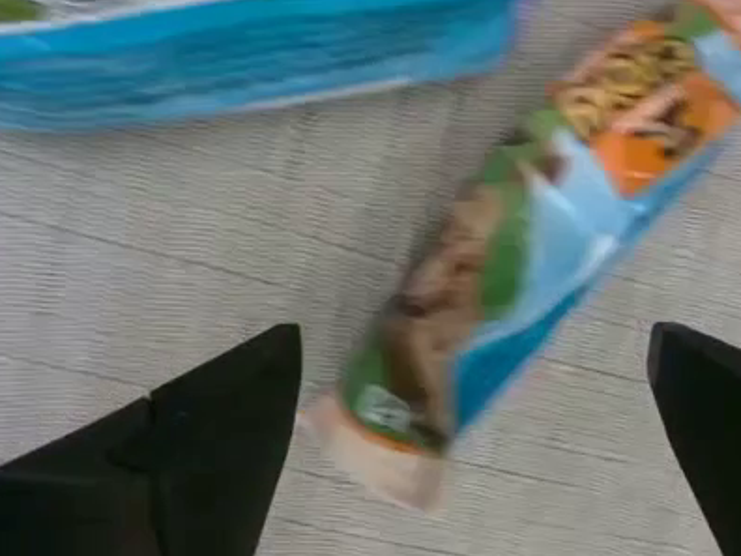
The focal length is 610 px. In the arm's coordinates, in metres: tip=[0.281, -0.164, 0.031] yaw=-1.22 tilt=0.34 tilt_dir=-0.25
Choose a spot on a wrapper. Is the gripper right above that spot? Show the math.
Wrapper: pixel (592, 169)
Where the gripper would land: (416, 314)
Error right in the image ~ 0.043 m
Error up in the image ~ 0.034 m
Image right, in the arm's axes = (cos(yaw), sin(yaw)) = (cos(-1.22), sin(-1.22)) = (0.344, -0.939)
Image up, in the arm's axes = (-sin(yaw), cos(yaw)) = (0.939, 0.344)
Move = error right * image right + error up * image up = 0.043 * (0.344, -0.939) + 0.034 * (0.939, 0.344) = (0.047, -0.029) m
New position = tip + move = (0.281, -0.164) + (0.047, -0.029) = (0.328, -0.193) m
Distance to move = sqrt(0.047**2 + (-0.029)**2) = 0.055 m
Lined up (within 0.02 m)? 0.055 >= 0.02, so no
